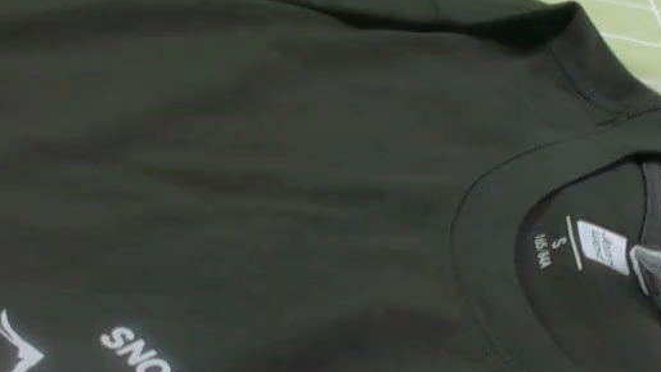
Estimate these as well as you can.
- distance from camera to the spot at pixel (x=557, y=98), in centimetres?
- 49.1 cm
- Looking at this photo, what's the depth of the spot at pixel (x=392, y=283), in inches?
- 14.5 in
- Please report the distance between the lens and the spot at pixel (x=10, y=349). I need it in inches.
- 12.4 in
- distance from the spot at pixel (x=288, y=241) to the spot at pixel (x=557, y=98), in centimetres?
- 16.8 cm
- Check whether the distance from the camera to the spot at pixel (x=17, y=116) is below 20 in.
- yep
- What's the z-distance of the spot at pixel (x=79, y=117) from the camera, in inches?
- 16.1 in
